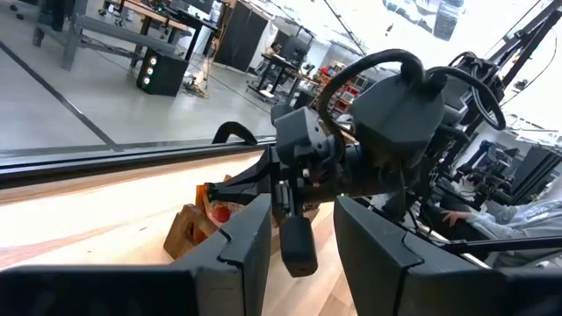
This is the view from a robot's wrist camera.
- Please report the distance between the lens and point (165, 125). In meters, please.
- 2.465 meters
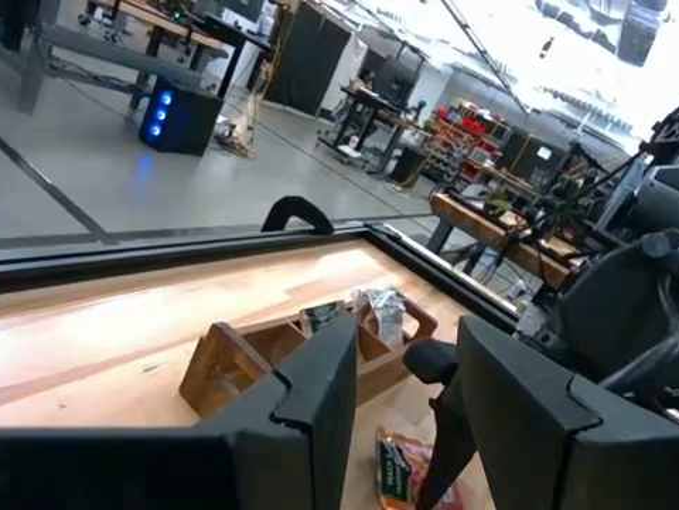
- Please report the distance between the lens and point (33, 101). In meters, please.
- 2.748 meters
